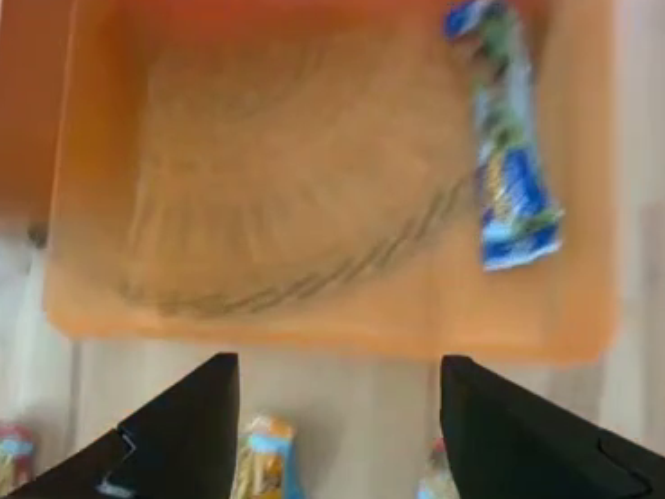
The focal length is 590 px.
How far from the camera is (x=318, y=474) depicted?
0.31 metres

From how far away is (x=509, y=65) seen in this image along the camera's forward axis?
296 millimetres

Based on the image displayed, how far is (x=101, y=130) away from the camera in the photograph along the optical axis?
12.64 inches

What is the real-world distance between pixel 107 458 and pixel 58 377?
12.96 inches

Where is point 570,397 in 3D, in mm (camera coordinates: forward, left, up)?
(304, -121, -76)

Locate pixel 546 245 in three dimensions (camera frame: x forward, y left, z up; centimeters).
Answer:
(29.1, -10.3, 0.1)

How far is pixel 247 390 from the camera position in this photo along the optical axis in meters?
0.33

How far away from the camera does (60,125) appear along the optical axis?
0.29 meters

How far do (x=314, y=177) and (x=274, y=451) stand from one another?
0.491ft

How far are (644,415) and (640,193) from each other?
4.49 inches

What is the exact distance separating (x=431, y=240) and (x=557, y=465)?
26.4 centimetres

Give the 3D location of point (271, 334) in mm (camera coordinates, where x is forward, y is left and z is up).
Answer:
(339, 37, -50)

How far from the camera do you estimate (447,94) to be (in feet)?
1.07

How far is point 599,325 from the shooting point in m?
0.30

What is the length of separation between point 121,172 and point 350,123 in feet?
0.45

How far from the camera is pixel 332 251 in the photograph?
1.059 feet

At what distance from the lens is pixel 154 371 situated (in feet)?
1.12
